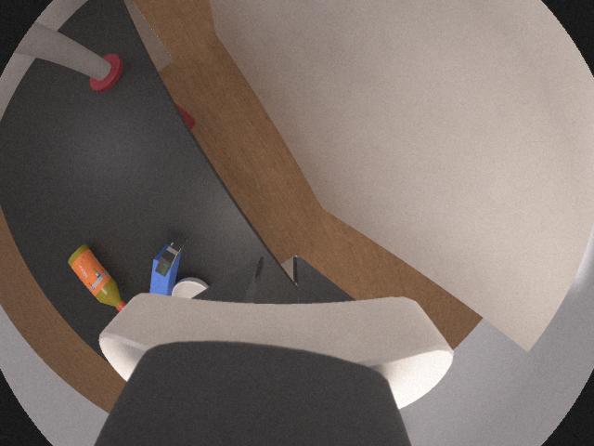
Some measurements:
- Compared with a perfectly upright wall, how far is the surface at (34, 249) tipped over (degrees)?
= 90
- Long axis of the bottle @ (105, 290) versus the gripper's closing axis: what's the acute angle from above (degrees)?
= 57
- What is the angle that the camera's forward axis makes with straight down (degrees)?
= 21
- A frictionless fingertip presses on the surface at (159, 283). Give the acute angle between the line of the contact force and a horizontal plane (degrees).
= 90
